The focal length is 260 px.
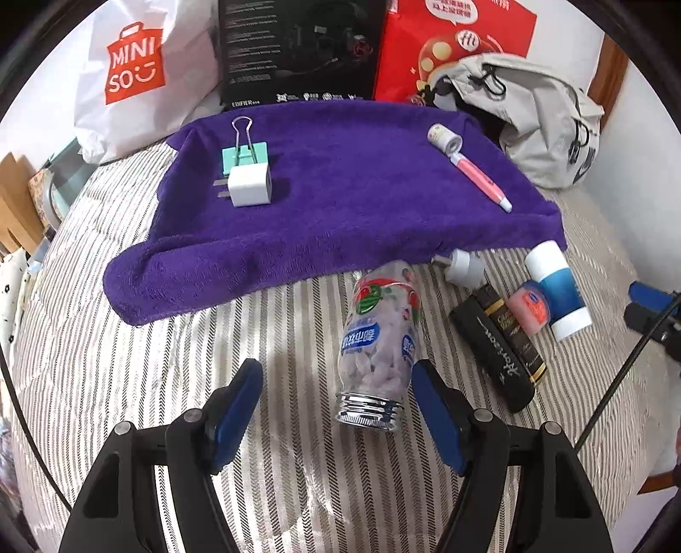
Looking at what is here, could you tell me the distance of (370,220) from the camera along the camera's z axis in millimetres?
140

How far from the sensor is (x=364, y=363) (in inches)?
4.36

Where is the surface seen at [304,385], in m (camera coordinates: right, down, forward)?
(-0.017, 0.047, 0.130)

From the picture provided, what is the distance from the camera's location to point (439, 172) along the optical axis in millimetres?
228

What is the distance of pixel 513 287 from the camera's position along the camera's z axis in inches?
6.73

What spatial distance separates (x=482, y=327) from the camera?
14.1cm

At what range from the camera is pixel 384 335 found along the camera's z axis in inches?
4.43

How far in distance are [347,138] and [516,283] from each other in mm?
219

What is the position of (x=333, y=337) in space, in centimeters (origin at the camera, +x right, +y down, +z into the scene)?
(-0.2, 2.3, 14.5)

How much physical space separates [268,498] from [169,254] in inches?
5.41

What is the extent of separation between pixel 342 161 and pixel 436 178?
9.1 cm

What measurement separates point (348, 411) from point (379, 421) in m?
0.014

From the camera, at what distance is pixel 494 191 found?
209mm

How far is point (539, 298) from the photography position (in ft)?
0.477

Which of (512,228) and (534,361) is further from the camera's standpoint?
(512,228)

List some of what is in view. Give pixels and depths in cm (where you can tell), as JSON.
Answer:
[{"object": "white shopping bag", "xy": [128, 72]}, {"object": "white cube charger", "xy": [249, 185], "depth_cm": 16.6}, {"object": "clear plastic bottle", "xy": [379, 340]}, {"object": "striped bedcover", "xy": [128, 362], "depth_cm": 12.4}, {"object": "teal binder clip", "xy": [245, 155], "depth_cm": 19.7}, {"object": "red bag", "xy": [456, 43]}]

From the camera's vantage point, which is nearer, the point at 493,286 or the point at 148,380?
the point at 148,380

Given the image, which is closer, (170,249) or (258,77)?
(170,249)
